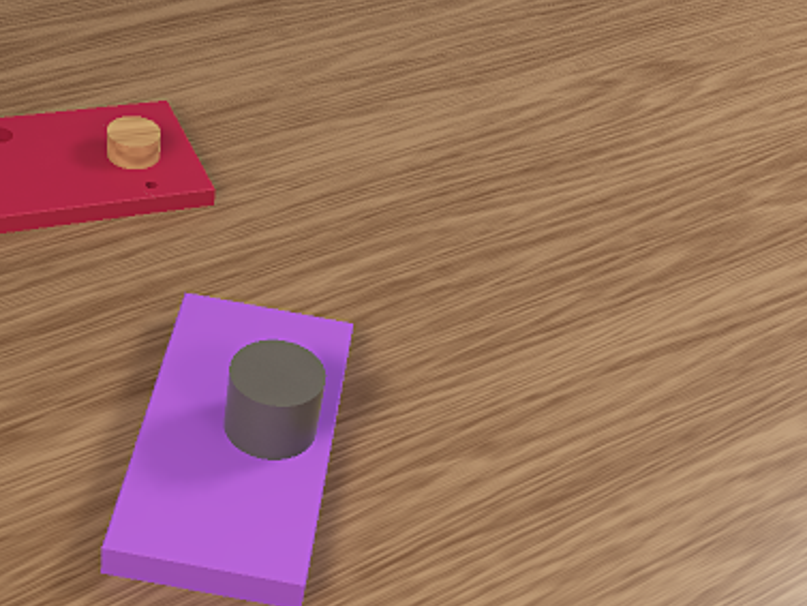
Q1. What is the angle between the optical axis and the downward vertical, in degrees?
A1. 51°.

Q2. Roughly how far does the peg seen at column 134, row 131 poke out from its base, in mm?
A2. 11 millimeters.

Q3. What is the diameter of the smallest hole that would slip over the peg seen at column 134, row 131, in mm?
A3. 22 millimeters.

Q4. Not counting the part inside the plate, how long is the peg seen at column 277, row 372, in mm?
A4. 25 millimeters.

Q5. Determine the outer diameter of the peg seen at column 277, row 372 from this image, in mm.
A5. 31 millimeters.

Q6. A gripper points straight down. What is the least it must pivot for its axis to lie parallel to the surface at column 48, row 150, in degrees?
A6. 90°.

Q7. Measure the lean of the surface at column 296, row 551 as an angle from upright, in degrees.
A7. 90°.

